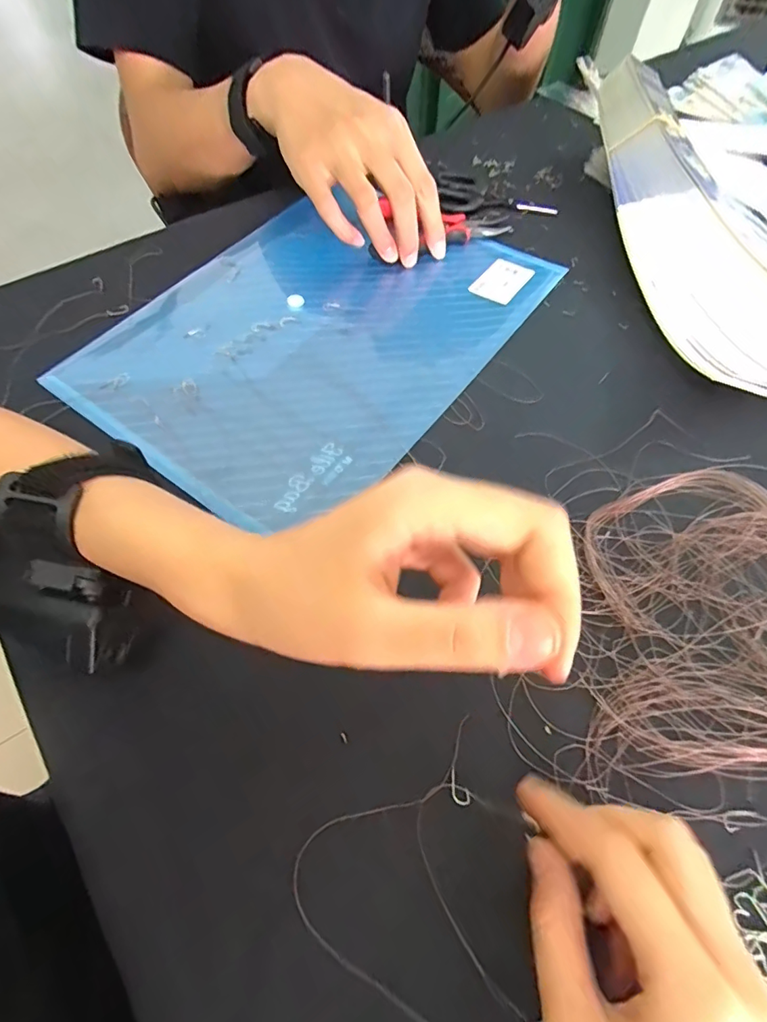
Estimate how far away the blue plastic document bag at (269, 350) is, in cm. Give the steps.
Edge pixels: (38, 380), (564, 269)
True size ≈ 39.1 cm
Size in the image = sqrt((564 - 38)^2 + (380 - 269)^2) = 538 px
Focal length ≈ 490 px
Depth = focal length * true size / size in the image = 490 * 39.1 / 538 = 35.6 cm
